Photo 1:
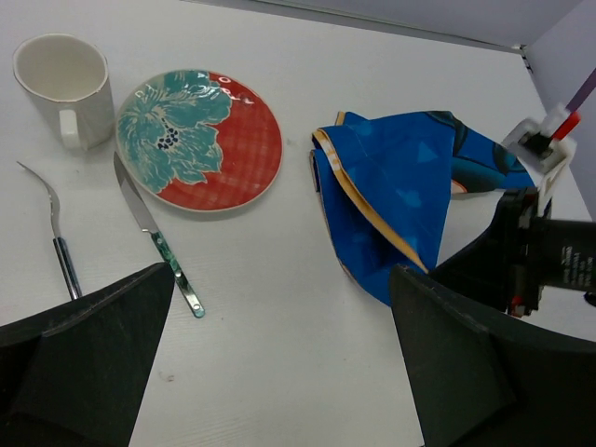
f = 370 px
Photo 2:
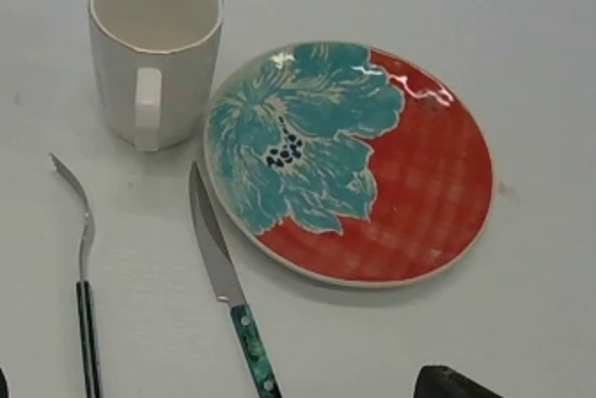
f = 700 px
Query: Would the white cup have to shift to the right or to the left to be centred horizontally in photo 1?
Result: right
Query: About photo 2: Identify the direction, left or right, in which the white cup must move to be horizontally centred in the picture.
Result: right
